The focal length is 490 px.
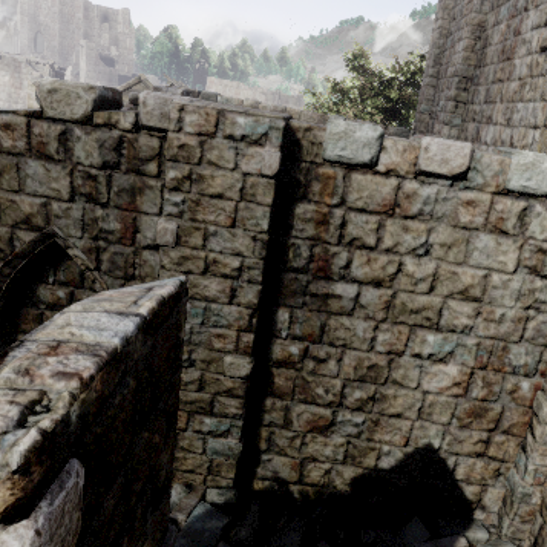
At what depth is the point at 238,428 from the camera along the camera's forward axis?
680cm

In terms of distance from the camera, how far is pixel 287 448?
7.26 m

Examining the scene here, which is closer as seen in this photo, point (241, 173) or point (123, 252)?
point (241, 173)

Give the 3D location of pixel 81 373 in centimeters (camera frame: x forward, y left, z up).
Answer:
(124, 46, -24)

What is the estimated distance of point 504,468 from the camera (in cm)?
705

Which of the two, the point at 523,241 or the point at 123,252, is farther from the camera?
the point at 123,252

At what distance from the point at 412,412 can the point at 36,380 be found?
21.2 feet

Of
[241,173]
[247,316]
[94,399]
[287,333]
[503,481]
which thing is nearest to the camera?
[94,399]

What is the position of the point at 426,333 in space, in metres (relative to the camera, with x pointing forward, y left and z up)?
(6.47, -2.07, -0.80)

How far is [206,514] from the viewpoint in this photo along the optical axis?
6562 millimetres

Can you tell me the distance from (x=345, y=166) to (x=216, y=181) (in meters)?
1.55

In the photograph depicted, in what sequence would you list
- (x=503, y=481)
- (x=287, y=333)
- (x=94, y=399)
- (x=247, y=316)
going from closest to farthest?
1. (x=94, y=399)
2. (x=247, y=316)
3. (x=287, y=333)
4. (x=503, y=481)

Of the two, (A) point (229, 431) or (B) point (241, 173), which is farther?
(A) point (229, 431)

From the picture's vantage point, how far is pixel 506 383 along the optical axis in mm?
6606

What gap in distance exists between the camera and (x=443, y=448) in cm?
703

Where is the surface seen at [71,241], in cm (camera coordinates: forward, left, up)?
(657, 261, 42)

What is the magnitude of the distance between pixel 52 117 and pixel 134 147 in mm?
1007

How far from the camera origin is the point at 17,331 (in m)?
7.40

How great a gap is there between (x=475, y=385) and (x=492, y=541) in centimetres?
246

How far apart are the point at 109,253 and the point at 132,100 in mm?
15122

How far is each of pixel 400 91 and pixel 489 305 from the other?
802 inches

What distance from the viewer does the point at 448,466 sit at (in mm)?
7120

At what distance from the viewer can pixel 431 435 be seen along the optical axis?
6.98 meters
